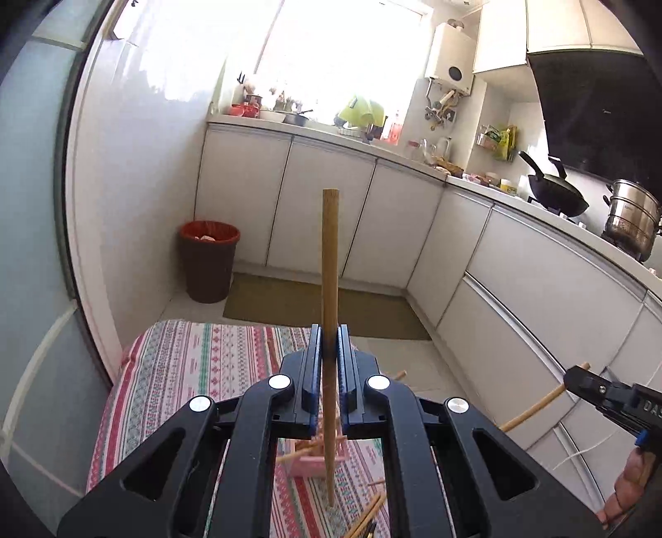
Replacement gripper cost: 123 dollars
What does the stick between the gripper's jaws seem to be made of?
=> It seems to be made of wood.
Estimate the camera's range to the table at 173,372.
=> 15.8 inches
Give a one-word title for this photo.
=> Kitchen
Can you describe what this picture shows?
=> A black gripper holds a wooden stick upright above a patterned cloth, in a room with pale cabinets, a wok and a steel pot on the counter.
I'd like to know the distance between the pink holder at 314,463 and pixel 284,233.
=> 41.5 inches
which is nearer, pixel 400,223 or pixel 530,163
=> Pixel 530,163
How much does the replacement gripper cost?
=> The replacement gripper costs 123 dollars.
